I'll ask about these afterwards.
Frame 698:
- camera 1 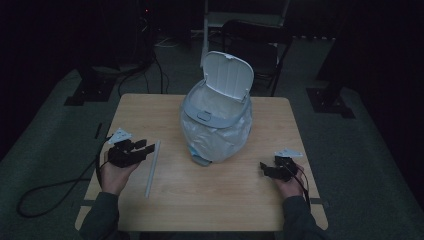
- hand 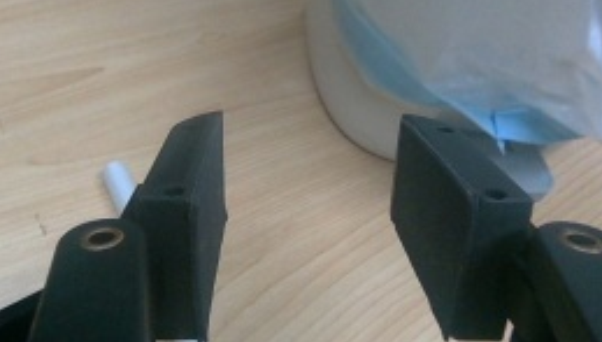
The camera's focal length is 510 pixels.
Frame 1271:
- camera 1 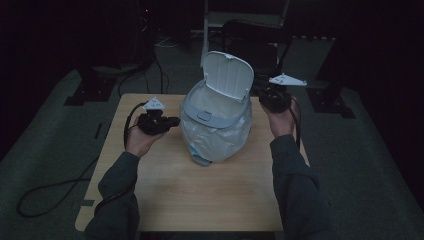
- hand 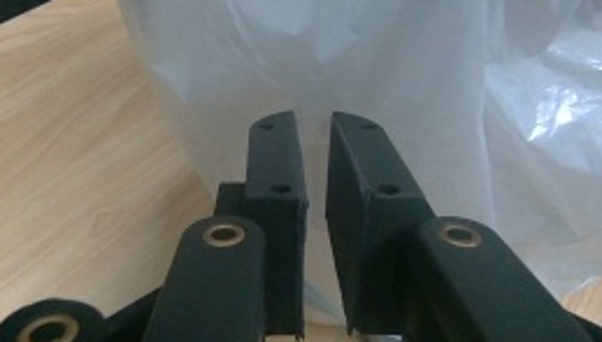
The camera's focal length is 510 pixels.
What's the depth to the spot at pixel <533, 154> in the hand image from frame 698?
approx. 28.3cm
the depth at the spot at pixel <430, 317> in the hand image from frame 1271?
approx. 7.3cm
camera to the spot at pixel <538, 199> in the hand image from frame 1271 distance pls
approx. 10.0cm
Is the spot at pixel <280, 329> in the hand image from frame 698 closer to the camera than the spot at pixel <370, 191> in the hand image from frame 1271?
no
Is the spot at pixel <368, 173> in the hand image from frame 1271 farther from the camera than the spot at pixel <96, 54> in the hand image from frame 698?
no
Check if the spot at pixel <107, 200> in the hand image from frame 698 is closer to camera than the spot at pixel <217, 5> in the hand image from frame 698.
yes
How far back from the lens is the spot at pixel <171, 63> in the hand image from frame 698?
approx. 30.1cm
